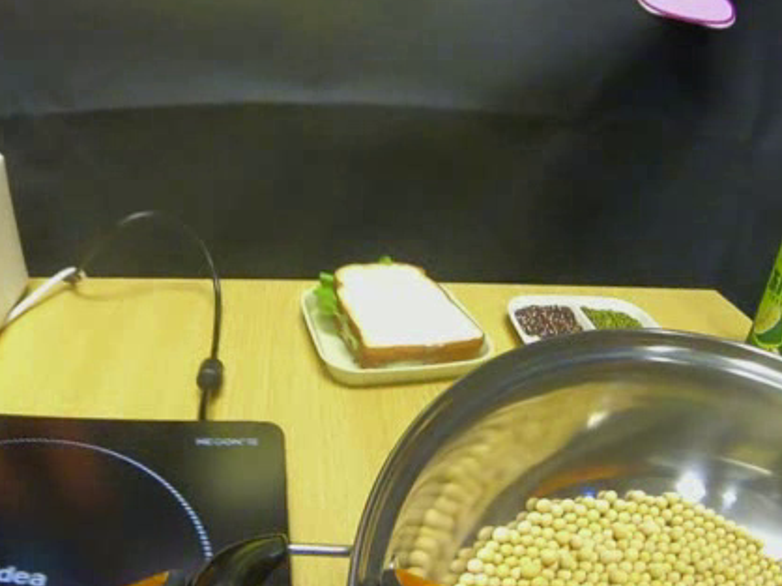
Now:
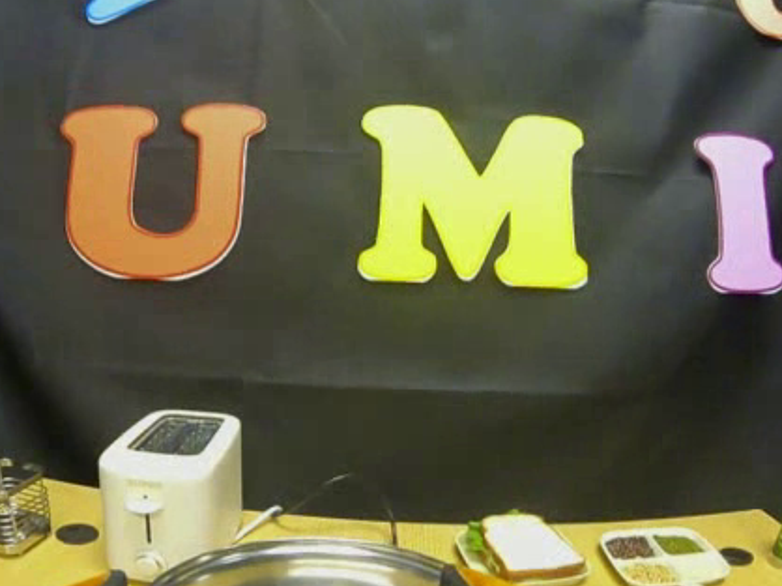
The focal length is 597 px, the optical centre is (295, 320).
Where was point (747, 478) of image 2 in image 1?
[699, 242]
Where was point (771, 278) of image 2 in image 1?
[717, 11]
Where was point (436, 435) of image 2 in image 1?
[282, 172]
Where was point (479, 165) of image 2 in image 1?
out of view
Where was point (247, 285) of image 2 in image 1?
[34, 9]
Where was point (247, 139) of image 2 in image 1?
out of view
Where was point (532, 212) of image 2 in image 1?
out of view
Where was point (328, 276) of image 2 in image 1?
out of view
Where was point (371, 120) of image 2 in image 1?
out of view
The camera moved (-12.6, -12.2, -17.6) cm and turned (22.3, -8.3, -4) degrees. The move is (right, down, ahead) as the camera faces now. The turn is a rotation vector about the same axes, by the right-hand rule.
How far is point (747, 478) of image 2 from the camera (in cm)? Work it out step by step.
Same point in image 1: (699, 242)
Lens distortion: too large to triangulate
Depth ≈ 82.1 cm
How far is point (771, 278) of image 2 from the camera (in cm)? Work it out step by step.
Same point in image 1: (717, 11)
Lens distortion: too large to triangulate
Depth ≈ 80.3 cm
